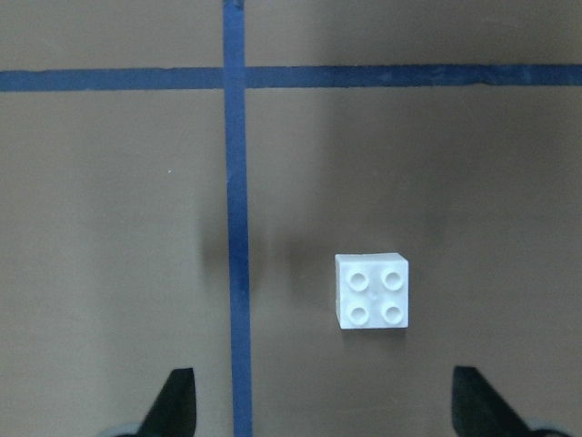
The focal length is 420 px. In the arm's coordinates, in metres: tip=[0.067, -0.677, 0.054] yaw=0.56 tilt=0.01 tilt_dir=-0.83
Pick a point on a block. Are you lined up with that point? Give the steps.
Block: at (370, 281)
Going straight down, the gripper lands at: (317, 321)
Gap right in the image ≈ 0.023 m
Gap up in the image ≈ 0.026 m
Image right, in the arm's axes = (cos(yaw), sin(yaw)) = (cos(0.56), sin(0.56)) = (0.847, 0.531)
Image up, in the arm's axes = (-sin(yaw), cos(yaw)) = (-0.531, 0.847)
Move = gap right × image right + gap up × image up = 0.023 × (0.847, 0.531) + 0.026 × (-0.531, 0.847) = (0.006, 0.034) m
New position = tip + move = (0.067, -0.677) + (0.006, 0.034) = (0.073, -0.643) m
Length of the move = √(0.006² + 0.034²) = 0.035 m
Lined up (within 0.02 m)? 0.035 ≥ 0.02, so no
